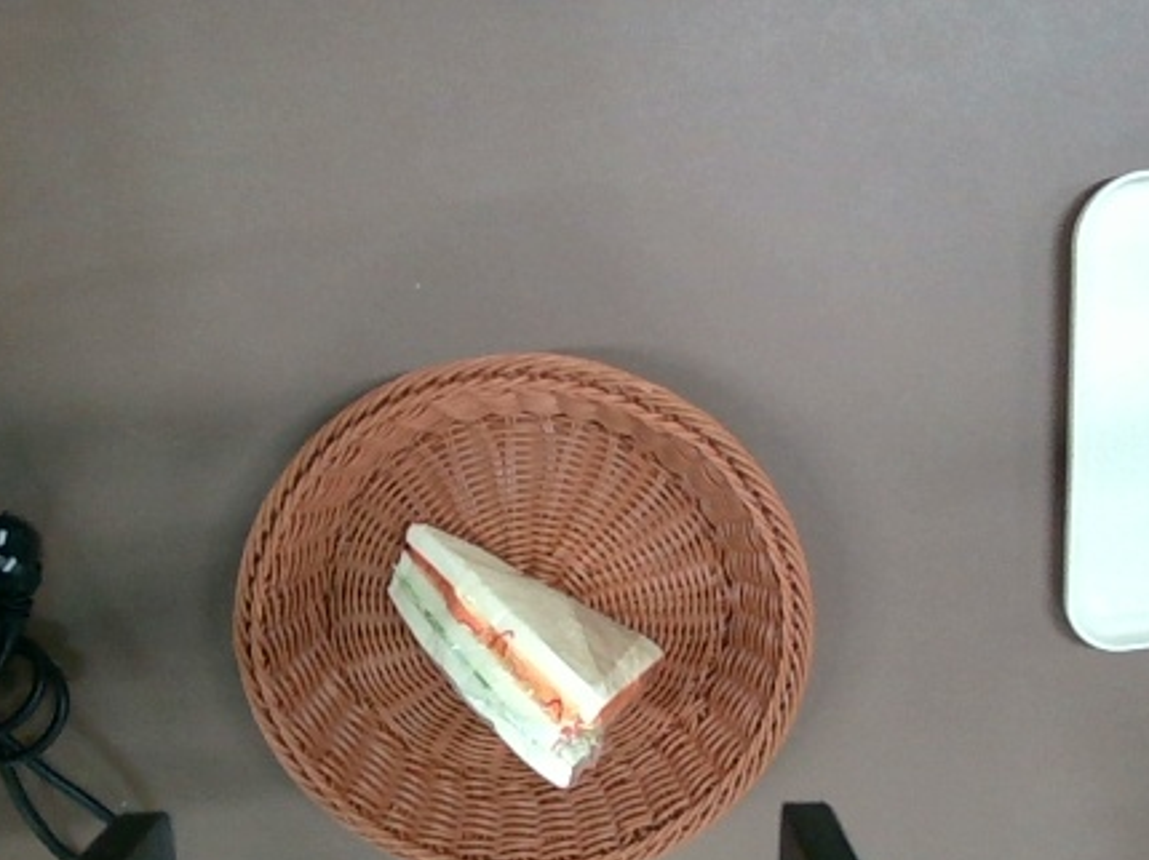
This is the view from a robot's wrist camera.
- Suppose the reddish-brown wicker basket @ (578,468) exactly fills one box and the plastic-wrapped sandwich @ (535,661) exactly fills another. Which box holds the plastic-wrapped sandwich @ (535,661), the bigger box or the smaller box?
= the smaller box
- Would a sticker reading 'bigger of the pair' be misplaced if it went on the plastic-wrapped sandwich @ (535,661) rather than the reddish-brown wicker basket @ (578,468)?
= yes
